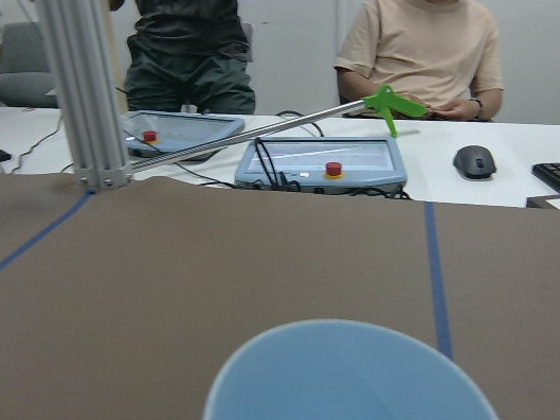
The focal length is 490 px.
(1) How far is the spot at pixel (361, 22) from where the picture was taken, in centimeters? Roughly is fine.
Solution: 159 cm
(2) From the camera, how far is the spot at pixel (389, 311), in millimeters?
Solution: 393 mm
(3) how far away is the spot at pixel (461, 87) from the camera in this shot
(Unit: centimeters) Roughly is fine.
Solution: 155 cm
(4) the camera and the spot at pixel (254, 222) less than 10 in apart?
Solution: Nope
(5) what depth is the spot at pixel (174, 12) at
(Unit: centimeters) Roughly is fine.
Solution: 154 cm
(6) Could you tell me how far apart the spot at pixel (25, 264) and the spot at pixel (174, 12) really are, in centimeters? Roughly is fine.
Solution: 127 cm
